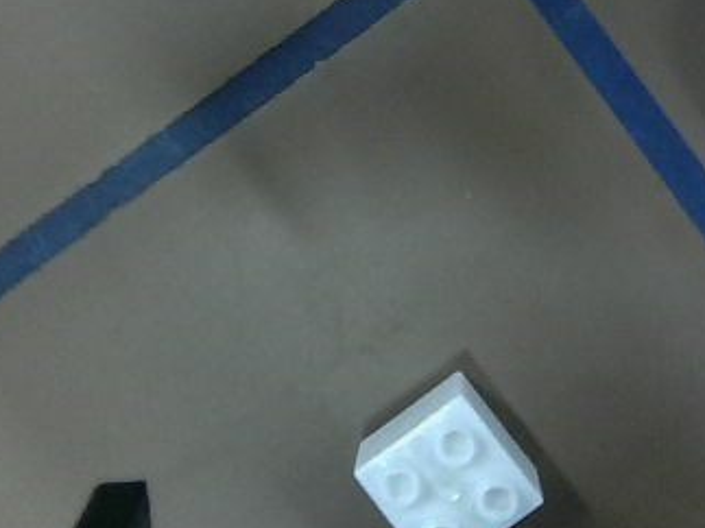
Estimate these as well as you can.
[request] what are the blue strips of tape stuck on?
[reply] a plain grey-brown surface
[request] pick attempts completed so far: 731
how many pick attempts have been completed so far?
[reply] 731 pick attempts have been completed so far.
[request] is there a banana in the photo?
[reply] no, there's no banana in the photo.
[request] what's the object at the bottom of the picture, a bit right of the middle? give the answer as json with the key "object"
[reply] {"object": "white toy block"}
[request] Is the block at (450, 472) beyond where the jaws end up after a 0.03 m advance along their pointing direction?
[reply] Yes.
